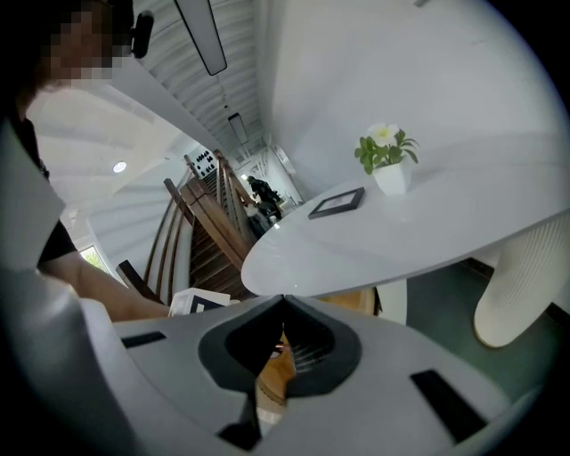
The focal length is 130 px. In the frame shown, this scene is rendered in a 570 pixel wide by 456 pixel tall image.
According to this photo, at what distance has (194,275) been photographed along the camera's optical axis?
1.875 meters

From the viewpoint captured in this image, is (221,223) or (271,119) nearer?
(221,223)

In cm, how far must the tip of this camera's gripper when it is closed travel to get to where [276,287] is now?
12.6

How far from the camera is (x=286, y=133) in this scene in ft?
6.745

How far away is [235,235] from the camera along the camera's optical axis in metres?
0.993

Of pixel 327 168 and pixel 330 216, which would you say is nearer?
pixel 330 216

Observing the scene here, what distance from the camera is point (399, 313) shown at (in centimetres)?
26.8

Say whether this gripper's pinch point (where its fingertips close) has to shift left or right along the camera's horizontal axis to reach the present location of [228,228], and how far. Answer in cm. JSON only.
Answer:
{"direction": "left", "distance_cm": 43.0}

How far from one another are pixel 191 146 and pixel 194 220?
355.6 centimetres

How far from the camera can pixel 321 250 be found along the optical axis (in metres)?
0.244

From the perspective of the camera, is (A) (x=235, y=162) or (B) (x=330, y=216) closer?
(B) (x=330, y=216)

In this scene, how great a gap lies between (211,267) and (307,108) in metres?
2.439

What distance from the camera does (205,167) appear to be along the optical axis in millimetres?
4487

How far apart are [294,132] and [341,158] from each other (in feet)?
3.380

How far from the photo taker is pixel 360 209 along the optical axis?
11.17 inches

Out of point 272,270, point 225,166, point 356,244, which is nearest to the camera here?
point 356,244

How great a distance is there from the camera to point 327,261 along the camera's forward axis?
0.207 m

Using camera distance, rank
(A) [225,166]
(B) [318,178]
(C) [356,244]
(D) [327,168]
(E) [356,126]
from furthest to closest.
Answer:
(A) [225,166], (B) [318,178], (D) [327,168], (E) [356,126], (C) [356,244]

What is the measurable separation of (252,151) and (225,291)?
4.132 m

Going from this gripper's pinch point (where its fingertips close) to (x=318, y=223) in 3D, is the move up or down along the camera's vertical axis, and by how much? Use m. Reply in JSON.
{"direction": "up", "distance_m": 0.068}

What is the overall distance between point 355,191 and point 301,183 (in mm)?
2997

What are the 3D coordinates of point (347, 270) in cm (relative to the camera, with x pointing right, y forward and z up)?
(8.2, 16.6, -5.5)

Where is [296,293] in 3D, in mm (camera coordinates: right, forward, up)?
(14, 183, -93)

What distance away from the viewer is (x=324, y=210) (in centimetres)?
37.5

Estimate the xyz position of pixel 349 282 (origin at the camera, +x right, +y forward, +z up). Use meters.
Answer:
(0.076, 0.147, -0.065)

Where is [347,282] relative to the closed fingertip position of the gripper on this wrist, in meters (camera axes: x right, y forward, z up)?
(0.082, 0.043, -0.012)

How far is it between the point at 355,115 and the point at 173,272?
111.82 inches
